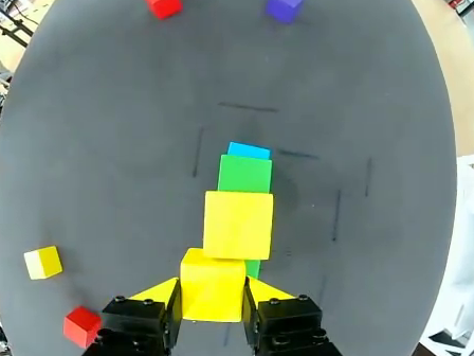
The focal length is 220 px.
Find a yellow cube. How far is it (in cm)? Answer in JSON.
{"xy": [237, 219], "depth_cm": 9.8}
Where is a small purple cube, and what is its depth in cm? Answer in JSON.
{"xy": [281, 11], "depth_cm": 16.7}
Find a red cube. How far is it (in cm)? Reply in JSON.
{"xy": [81, 325], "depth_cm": 16.7}
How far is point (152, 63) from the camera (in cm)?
19.0
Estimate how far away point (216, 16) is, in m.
0.186
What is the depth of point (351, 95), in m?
0.180
